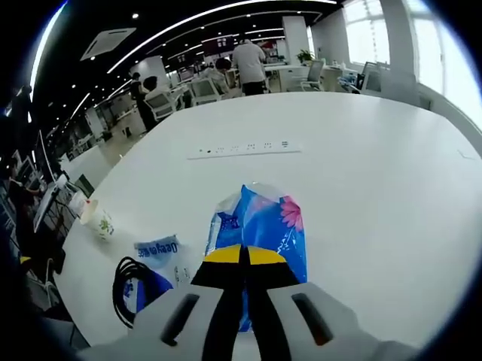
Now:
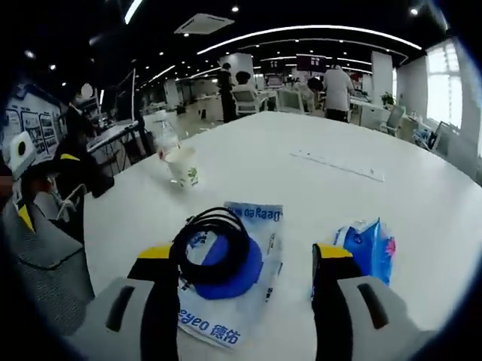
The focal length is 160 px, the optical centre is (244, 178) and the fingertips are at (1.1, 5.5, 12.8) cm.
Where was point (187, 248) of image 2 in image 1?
[124, 299]
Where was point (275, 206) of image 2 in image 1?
[169, 238]
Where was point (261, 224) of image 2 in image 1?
[166, 258]
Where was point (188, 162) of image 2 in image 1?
[97, 217]
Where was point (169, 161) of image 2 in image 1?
[83, 223]
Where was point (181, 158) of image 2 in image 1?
[91, 215]
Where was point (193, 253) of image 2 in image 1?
[130, 301]
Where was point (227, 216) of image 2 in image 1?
[131, 265]
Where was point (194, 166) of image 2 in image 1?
[103, 218]
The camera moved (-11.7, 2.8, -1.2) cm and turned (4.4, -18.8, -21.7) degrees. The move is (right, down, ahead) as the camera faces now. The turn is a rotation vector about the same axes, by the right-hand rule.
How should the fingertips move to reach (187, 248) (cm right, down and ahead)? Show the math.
Same point in image 1: (124, 299)
Lens distortion: too large to triangulate
Estimated depth: about 20.9 cm
Right of the camera: about -8.4 cm
Down from the camera: about 10.5 cm
From the fingertips = (right, down, depth) - fingertips = (-8.4, 10.5, 20.9) - (1.1, 5.5, 12.8) = (-9.5, 5.0, 8.1) cm
Between the fingers? no
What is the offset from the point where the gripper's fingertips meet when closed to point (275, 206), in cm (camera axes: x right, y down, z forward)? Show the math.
Same point in image 1: (169, 238)
Lens distortion: too large to triangulate
Estimated depth: about 23.8 cm
Right of the camera: about 4.7 cm
Down from the camera: about 4.4 cm
From the fingertips = (right, down, depth) - fingertips = (4.7, 4.4, 23.8) - (1.1, 5.5, 12.8) = (3.6, -1.1, 11.0) cm
Between the fingers? no
